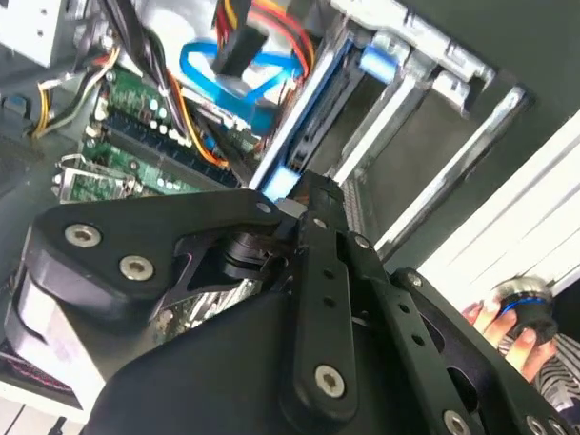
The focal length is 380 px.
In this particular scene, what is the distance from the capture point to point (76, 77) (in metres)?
0.336

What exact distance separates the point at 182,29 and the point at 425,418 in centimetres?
33.9

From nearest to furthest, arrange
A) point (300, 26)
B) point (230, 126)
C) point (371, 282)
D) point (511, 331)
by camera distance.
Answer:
point (371, 282) → point (300, 26) → point (230, 126) → point (511, 331)

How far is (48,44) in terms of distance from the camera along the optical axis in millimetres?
174

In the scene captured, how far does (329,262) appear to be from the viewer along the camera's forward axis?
101 mm

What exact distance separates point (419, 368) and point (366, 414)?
0.016 m

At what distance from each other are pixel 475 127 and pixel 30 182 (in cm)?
33.8

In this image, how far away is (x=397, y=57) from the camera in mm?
171

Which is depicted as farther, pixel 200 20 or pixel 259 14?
pixel 200 20

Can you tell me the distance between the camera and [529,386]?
0.095 m

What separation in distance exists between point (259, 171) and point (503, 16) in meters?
0.136

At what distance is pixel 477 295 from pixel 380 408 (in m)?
0.435

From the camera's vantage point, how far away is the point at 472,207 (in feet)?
0.624

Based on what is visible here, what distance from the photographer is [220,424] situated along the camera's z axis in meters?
0.059

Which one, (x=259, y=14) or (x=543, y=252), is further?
(x=543, y=252)

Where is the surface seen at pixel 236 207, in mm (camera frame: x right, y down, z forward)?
(-16, -3, 111)

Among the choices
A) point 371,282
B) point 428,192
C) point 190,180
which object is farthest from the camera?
point 190,180

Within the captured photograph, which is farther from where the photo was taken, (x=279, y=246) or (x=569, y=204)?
(x=569, y=204)

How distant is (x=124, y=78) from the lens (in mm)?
328

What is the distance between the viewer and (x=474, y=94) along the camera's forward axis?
17.1cm

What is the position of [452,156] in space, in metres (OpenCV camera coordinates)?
(0.082, -0.031, 0.188)

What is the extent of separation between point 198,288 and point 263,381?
1.78 inches

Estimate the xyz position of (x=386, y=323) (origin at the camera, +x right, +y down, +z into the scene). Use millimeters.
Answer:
(24, 26, 93)
